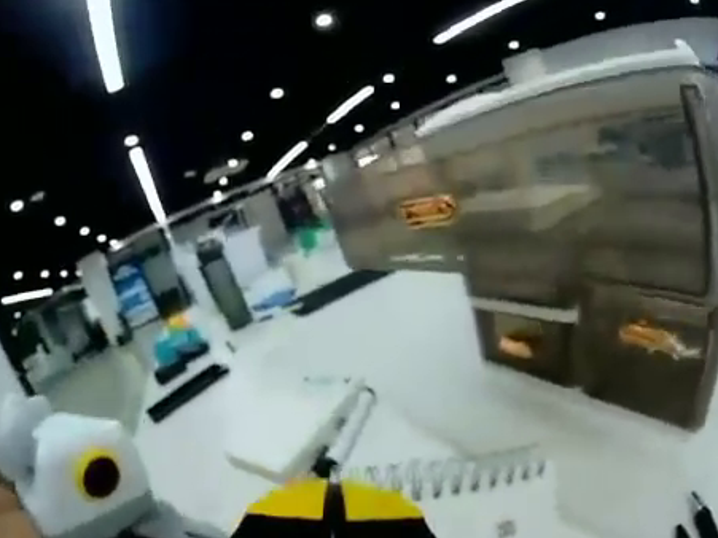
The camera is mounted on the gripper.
Estimate how far from the lens the white spiral notebook @ <475, 508> is. (in cm)
The depth is 15.4 cm.
Distance from the white spiral notebook @ <475, 508> to the desk @ <435, 366> in cm?
19.2 cm or so.
What's the as-the-crow-flies distance from the spot at pixel <158, 163> to the spot at pixel <409, 408> in cm?
Close to 512.4 cm.
I want the one farther from the camera, the spot at pixel <212, 177> or the desk @ <435, 366>.
The spot at pixel <212, 177> is deeper.
